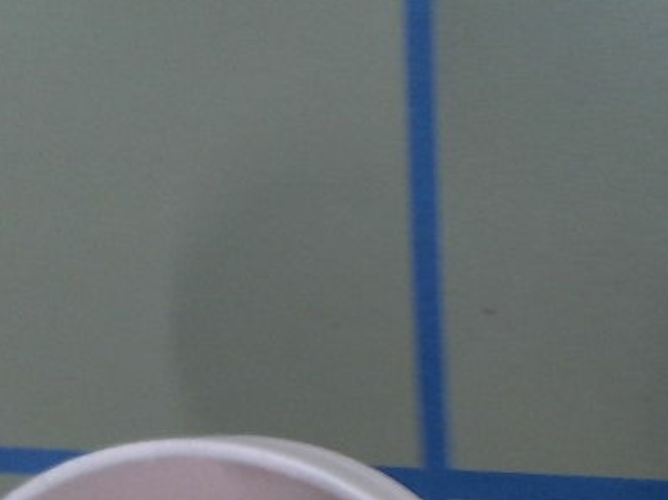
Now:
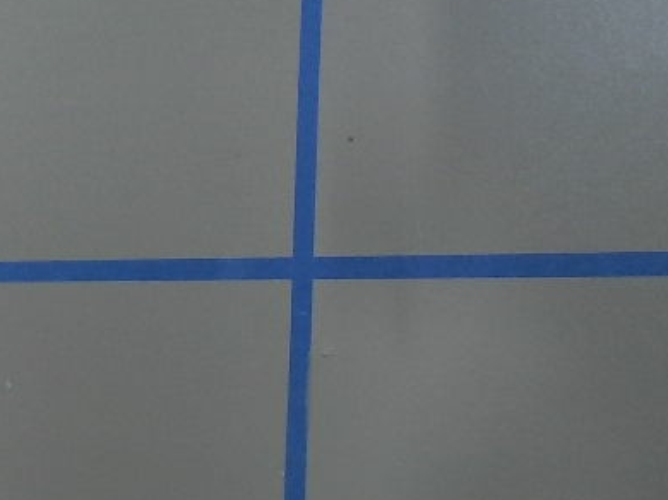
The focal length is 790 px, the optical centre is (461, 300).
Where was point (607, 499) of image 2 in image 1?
out of view
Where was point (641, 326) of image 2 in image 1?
out of view
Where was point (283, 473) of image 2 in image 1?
out of view
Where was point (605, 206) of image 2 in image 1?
out of view
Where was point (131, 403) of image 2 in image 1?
out of view
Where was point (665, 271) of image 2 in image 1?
out of view
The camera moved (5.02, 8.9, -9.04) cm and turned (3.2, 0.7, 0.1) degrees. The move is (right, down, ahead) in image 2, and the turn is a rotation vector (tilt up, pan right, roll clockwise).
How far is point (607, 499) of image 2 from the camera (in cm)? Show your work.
In image 1: out of view, so can't triangulate
Estimated depth ≈ 32.1 cm
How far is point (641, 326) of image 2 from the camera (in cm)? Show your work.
In image 1: out of view, so can't triangulate
Estimated depth ≈ 32.2 cm
